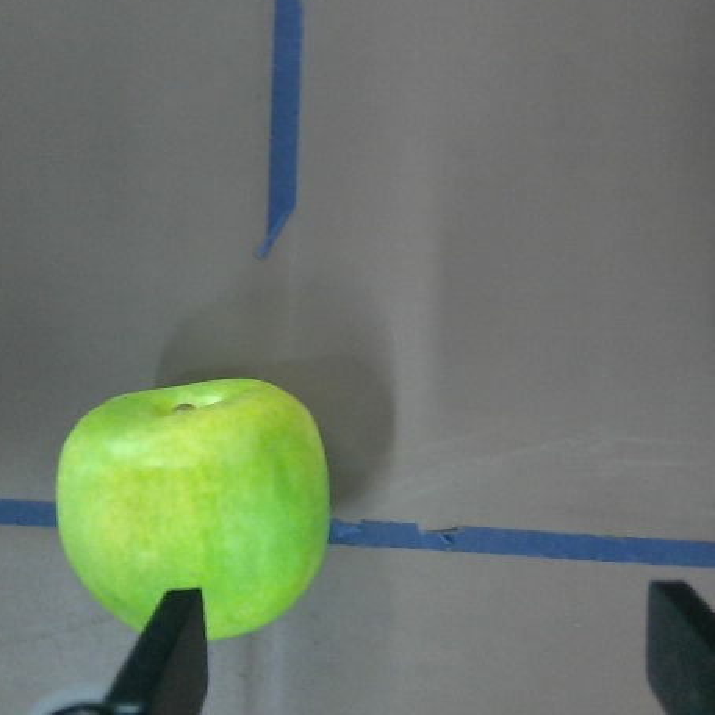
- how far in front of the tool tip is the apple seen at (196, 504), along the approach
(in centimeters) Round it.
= 4
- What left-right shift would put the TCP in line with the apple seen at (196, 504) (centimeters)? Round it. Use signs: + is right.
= -6
